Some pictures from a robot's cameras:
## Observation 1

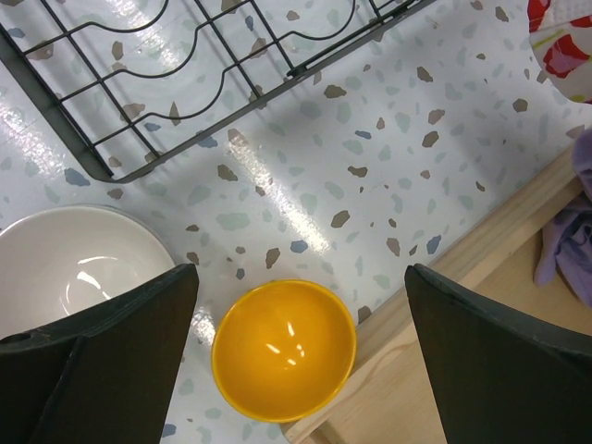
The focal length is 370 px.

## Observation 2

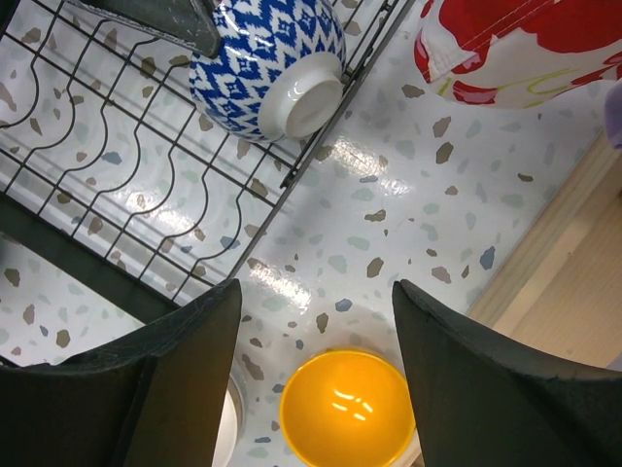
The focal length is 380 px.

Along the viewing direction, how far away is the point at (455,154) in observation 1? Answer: 14.2 in or so.
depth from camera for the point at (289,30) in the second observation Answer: I'd estimate 8.4 in.
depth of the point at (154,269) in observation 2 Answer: Roughly 14.3 in.
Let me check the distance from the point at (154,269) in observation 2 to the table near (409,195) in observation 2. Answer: Around 9.8 in, point to point.
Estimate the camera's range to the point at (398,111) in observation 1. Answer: 13.4 in.
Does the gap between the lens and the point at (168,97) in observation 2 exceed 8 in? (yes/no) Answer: yes
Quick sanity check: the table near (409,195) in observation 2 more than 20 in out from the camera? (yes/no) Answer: no
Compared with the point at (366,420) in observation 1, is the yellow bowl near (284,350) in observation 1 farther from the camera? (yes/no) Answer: no
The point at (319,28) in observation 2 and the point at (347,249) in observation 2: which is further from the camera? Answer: The point at (347,249) in observation 2 is more distant.
